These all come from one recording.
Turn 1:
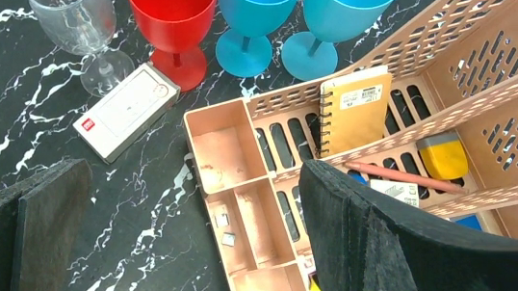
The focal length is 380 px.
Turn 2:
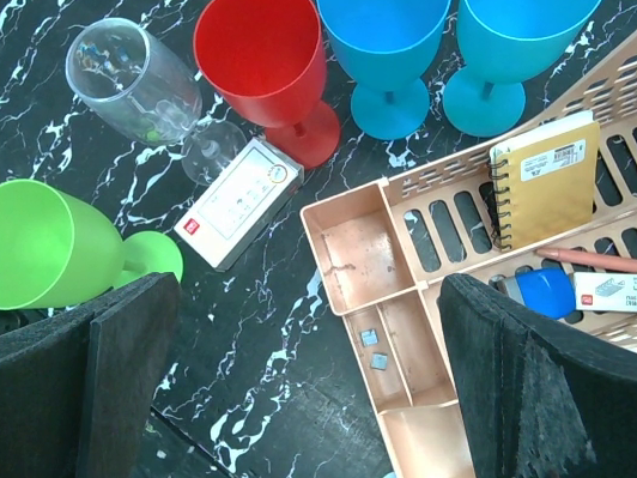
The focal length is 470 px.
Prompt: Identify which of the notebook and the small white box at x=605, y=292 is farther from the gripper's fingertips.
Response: the small white box

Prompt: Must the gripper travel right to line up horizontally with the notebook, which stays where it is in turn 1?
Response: yes

